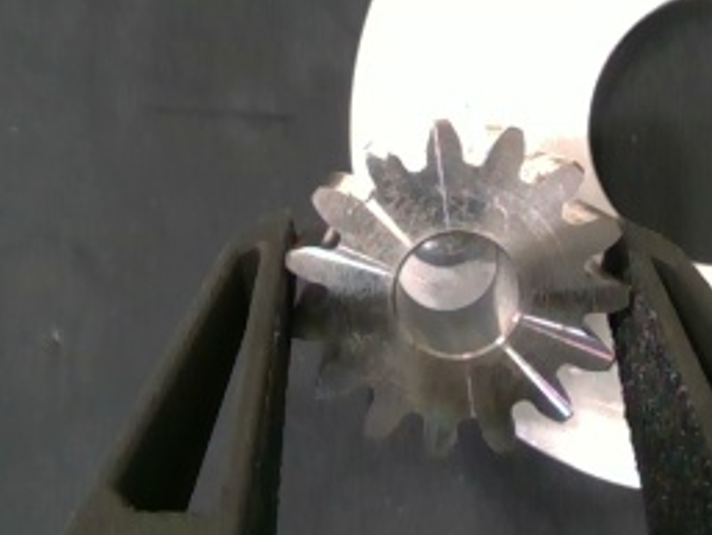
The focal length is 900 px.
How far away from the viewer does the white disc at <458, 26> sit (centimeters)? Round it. About 16 centimeters.
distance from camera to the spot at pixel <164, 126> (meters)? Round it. The depth is 0.18 meters.
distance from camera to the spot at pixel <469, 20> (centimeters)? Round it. I'd estimate 16 centimeters.
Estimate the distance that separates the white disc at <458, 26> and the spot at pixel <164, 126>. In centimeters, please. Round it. It comes to 6 centimeters.
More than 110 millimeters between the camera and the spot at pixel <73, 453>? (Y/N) Y
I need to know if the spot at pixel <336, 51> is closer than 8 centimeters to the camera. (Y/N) N
